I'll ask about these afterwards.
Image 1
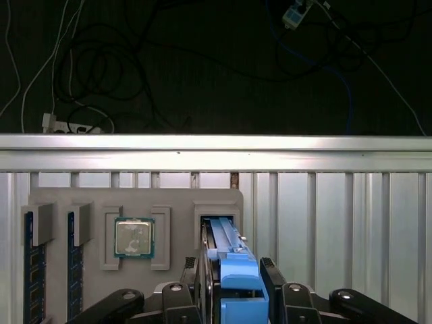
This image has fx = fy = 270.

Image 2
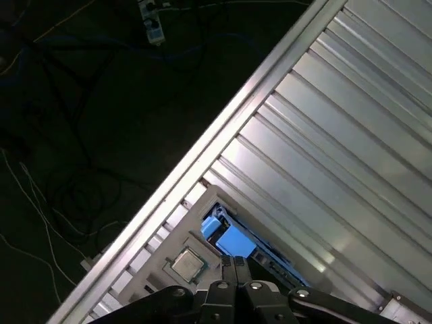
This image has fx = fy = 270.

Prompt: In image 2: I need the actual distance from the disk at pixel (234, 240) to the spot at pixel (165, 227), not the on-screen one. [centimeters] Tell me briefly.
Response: Roughly 18.7 centimetres in a straight line.

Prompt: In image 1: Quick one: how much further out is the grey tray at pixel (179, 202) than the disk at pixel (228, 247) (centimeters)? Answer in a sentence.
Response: My estimate is 11.0 centimetres.

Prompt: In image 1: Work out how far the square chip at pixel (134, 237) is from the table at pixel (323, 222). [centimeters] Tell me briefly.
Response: Close to 18.9 centimetres.

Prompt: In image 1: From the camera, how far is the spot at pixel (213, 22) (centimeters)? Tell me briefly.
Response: 110.5 centimetres from the camera.

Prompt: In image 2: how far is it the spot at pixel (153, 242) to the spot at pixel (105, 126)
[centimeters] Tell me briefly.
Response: Somewhere around 98.4 centimetres.

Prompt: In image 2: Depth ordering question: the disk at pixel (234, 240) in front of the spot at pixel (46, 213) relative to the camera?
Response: Yes.

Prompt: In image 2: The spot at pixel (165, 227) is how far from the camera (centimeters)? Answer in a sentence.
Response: I'd say 37.5 centimetres.

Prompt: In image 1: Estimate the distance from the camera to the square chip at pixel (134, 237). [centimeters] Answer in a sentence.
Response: It's about 24.4 centimetres away.

